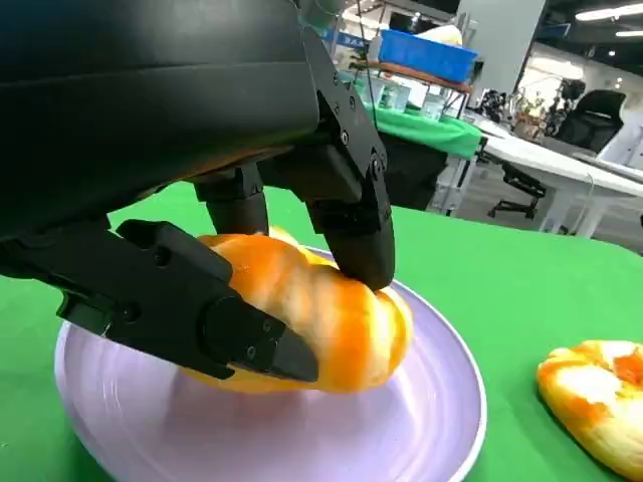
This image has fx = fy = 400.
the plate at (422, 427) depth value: 18 cm
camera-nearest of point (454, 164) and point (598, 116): point (454, 164)
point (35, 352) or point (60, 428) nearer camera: point (60, 428)
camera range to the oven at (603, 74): not in the image
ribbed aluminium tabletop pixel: no ribbed aluminium tabletop visible
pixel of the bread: (337, 316)
